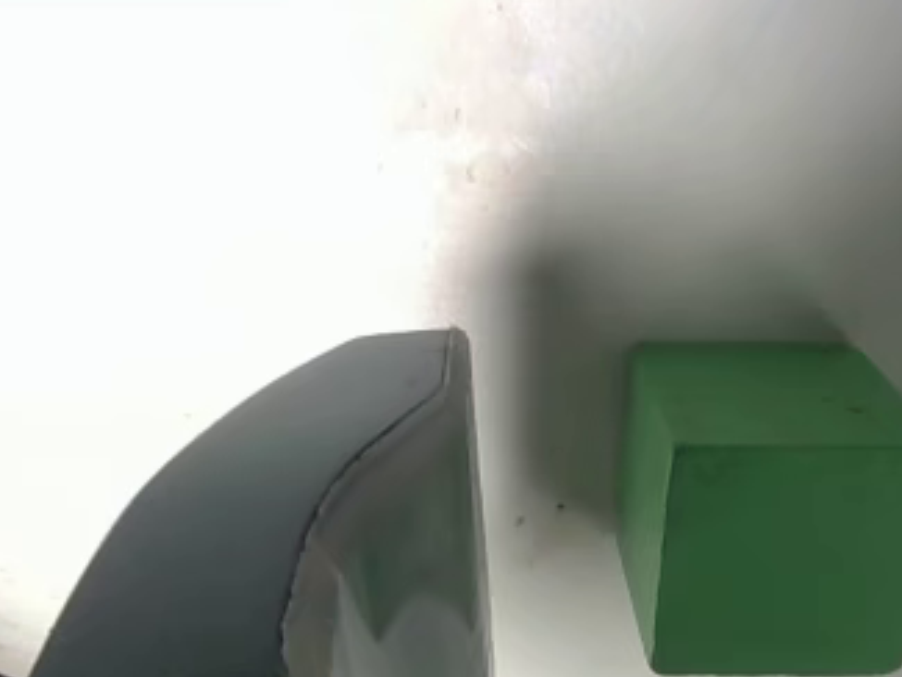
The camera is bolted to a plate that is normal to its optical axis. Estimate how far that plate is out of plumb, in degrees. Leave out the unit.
70
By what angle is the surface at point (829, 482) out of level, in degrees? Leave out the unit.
3
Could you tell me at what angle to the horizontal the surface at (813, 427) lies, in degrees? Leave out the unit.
89
